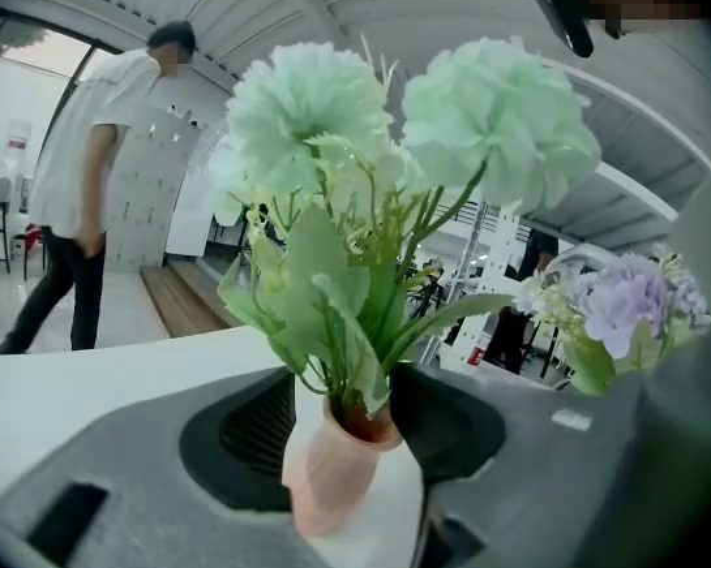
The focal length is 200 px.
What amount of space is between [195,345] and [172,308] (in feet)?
5.249

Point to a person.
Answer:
[93, 189]

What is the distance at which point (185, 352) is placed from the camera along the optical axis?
218 millimetres

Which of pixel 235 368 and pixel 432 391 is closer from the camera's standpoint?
pixel 432 391

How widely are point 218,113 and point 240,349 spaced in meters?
3.499

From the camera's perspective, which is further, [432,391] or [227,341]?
[227,341]

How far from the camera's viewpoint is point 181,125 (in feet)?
4.352

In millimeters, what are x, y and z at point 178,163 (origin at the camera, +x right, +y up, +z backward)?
(-2016, 1375, -1498)

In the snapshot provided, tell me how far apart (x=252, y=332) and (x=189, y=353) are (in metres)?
0.133

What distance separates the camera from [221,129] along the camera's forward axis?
2.007 meters

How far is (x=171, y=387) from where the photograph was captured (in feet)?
0.518

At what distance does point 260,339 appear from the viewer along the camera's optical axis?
33.8 centimetres

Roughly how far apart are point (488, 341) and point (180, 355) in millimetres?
908

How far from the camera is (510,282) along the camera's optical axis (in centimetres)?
41.5

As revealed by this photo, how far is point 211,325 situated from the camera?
4.268 feet

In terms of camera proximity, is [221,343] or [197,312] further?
[197,312]

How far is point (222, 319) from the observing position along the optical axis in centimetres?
136.2

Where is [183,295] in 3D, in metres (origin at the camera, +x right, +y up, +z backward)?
(-1.621, -0.127, -1.470)

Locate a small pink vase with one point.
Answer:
[338, 468]
